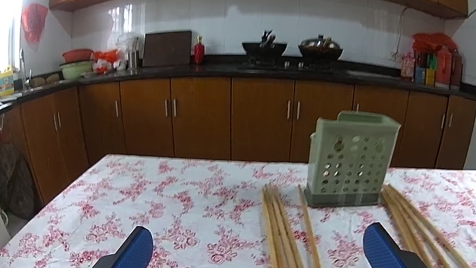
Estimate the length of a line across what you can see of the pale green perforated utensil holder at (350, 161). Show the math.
True span ~ 15.4 cm
Edge pixels: (347, 206), (358, 111)
Apparent span = sqrt((358 - 347)**2 + (206 - 111)**2) = 96 px
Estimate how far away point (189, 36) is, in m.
1.807
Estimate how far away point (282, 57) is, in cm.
176.6
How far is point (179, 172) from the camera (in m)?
0.472
